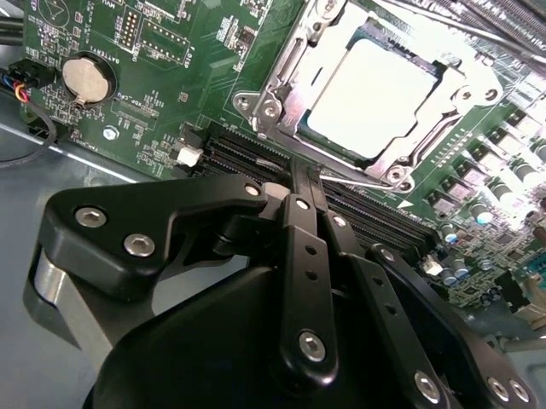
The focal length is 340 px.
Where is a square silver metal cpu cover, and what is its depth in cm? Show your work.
Pixel: (368, 104)
Edge pixels: (344, 146), (400, 56)
Apparent size = sqrt((400 - 344)^2 + (146 - 56)^2) = 106 px
Physical size ≈ 4.3 cm
Depth = focal length * physical size / apparent size = 340 * 4.3 / 106 = 13.8 cm
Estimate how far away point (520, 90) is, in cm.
14.5
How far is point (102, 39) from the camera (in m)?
0.143
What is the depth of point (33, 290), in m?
0.076
